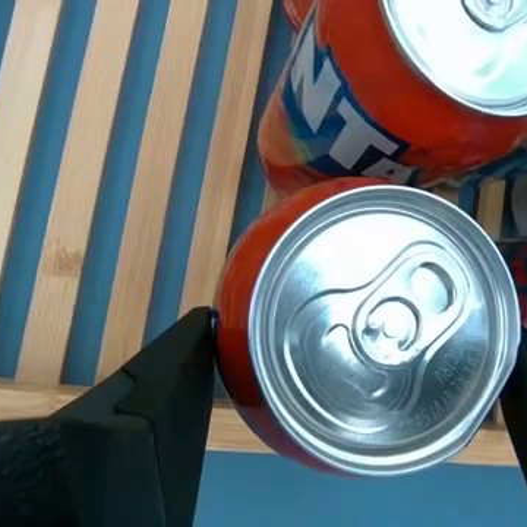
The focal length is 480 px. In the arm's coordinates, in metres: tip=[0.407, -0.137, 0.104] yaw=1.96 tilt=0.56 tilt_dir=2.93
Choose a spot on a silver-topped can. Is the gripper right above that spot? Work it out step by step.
Silver-topped can: at (368, 308)
Going straight down, the gripper lands at: (372, 344)
Offset right in the picture ~ -0.012 m
Offset up in the picture ~ 0.008 m
Picture right, in the arm's axes = (cos(yaw), sin(yaw)) = (cos(1.96), sin(1.96)) = (-0.379, 0.925)
Picture up, in the arm's axes = (-sin(yaw), cos(yaw)) = (-0.925, -0.379)
Move = offset right * picture right + offset up * picture up = -0.012 * (-0.379, 0.925) + 0.008 * (-0.925, -0.379) = (-0.003, -0.014) m
Target = tip + move = (0.407, -0.137) + (-0.003, -0.014) = (0.404, -0.151) m
Length of the move = sqrt((-0.003)**2 + (-0.014)**2) = 0.014 m
Lined up (within 0.02 m)? 0.014 < 0.02, so yes
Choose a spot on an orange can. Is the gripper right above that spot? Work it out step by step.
Orange can: at (420, 87)
Going straight down, the gripper lands at: (372, 344)
Offset right in the picture ~ 0.003 m
Offset up in the picture ~ 0.054 m
Picture right, in the arm's axes = (cos(yaw), sin(yaw)) = (cos(1.96), sin(1.96)) = (-0.379, 0.925)
Picture up, in the arm's axes = (-sin(yaw), cos(yaw)) = (-0.925, -0.379)
Move = offset right * picture right + offset up * picture up = 0.003 * (-0.379, 0.925) + 0.054 * (-0.925, -0.379) = (-0.051, -0.018) m
Target = tip + move = (0.407, -0.137) + (-0.051, -0.018) = (0.356, -0.155) m
Length of the move = sqrt((-0.051)**2 + (-0.018)**2) = 0.054 m
Lined up (within 0.02 m)? 0.054 >= 0.02, so no
